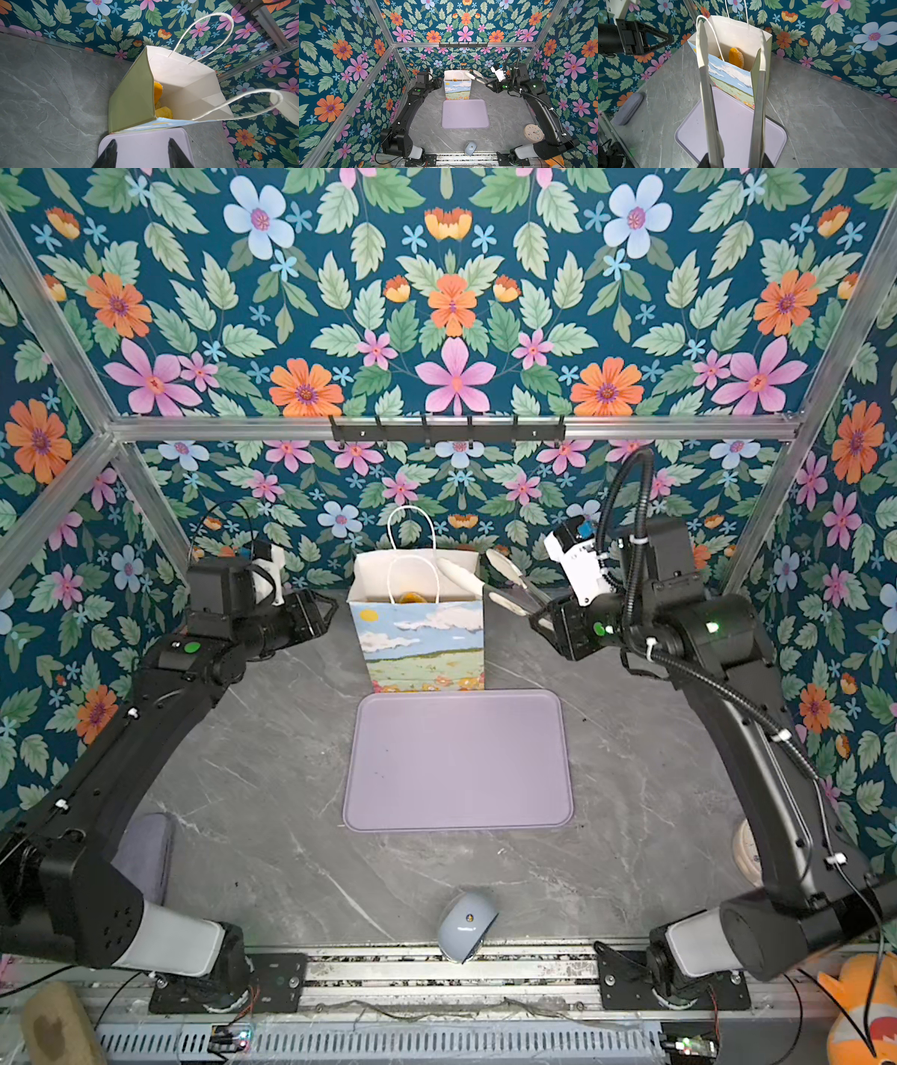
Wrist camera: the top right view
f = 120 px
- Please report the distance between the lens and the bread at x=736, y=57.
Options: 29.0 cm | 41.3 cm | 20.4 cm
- 41.3 cm
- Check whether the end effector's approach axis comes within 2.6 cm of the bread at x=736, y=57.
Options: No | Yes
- Yes
